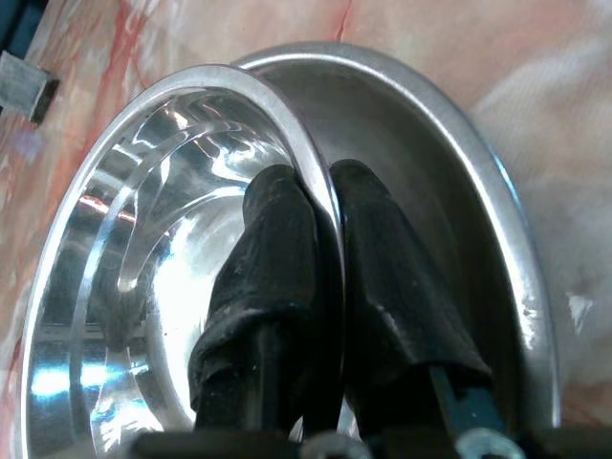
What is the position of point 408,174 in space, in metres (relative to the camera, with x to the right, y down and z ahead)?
(0.031, -0.014, 0.111)

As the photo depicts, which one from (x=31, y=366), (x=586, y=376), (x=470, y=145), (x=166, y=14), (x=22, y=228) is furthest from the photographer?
(x=22, y=228)

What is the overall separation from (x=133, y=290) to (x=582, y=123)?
171 mm

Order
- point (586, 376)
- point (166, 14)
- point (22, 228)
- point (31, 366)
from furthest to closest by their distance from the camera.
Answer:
1. point (22, 228)
2. point (166, 14)
3. point (31, 366)
4. point (586, 376)

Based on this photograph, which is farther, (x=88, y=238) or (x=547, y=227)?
(x=88, y=238)

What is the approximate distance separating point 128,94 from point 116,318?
0.192 meters

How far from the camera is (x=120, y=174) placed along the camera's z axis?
159 mm

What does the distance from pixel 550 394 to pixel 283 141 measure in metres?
0.077

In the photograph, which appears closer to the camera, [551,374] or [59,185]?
[551,374]

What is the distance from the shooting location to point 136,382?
158 millimetres

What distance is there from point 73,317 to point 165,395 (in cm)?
5.2

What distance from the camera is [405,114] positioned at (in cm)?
11.0

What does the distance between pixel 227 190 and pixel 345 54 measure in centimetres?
6.6

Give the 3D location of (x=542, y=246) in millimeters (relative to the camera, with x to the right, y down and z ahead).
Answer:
(54, 5, 85)

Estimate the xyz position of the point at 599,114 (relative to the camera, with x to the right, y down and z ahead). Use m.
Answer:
(0.070, -0.025, 0.089)

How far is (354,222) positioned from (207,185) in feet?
0.327

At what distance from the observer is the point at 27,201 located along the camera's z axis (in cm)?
38.1

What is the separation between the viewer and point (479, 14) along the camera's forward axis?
11.8cm

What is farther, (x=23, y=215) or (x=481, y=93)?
(x=23, y=215)

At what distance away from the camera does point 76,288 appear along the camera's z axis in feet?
0.544

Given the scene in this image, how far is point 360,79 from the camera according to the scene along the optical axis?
0.397 ft

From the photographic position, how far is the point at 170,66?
25.7 cm

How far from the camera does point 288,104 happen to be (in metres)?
0.087
